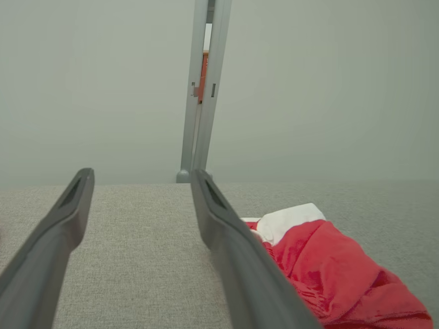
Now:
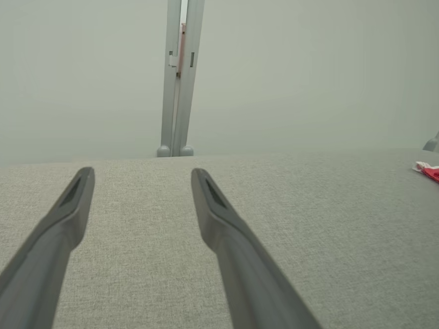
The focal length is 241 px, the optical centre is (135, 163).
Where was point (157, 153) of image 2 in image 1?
[177, 178]
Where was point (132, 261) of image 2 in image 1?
[167, 284]
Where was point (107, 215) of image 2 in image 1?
[141, 239]
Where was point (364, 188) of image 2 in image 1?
[386, 221]
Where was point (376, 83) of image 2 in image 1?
[394, 113]
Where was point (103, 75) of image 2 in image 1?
[128, 102]
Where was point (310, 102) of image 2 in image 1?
[329, 130]
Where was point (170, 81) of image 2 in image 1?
[192, 108]
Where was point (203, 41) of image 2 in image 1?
[224, 73]
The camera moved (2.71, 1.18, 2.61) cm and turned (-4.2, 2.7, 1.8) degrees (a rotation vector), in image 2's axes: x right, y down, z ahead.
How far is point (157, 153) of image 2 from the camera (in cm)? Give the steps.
Same point in image 1: (177, 178)
Lens distortion: small
Corrected for the turn = (177, 178) rotated by (4.2, -2.7, -1.8) degrees = (165, 159)
Parallax in x = 165 - 157 = 8 px, too small to triangulate
Estimated depth ≈ 72.2 cm
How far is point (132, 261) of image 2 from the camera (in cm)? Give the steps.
Same point in image 1: (167, 284)
Lens distortion: small
Corrected for the turn = (167, 284) rotated by (4.2, -2.7, -1.8) degrees = (158, 261)
Parallax in x = 158 - 132 = 26 px
Pixels from centre = 158 - 135 = 23 px
Depth = (focal length × move right - pixels from centre × move ahead) / parallax = (241 × 2.71 - 23 × 2.61) / 26 = (653.11 - 60.03) / 26 = 593.08 / 26 = 22.8 cm
